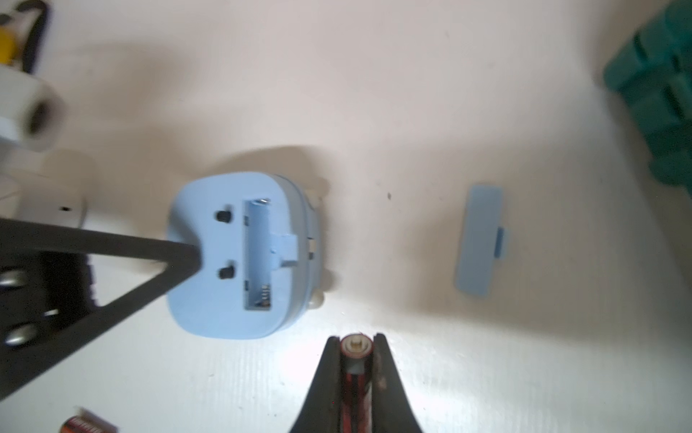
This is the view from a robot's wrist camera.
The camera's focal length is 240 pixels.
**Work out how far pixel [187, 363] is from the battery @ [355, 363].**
about 16.5 cm

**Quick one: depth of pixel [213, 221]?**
about 14.2 cm

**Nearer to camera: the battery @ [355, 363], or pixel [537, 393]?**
the battery @ [355, 363]

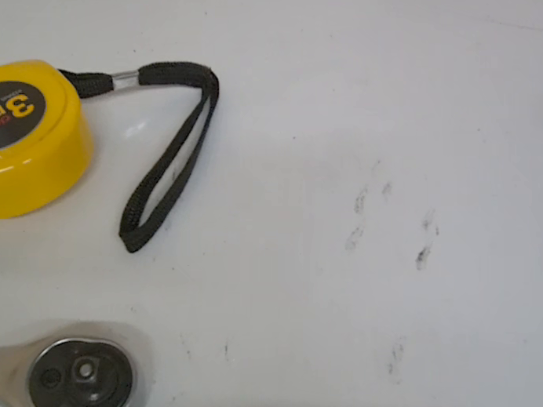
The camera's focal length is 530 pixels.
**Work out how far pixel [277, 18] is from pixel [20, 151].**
about 14.4 cm

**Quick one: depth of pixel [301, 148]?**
about 21.6 cm

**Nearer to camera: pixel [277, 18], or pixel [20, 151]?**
pixel [20, 151]

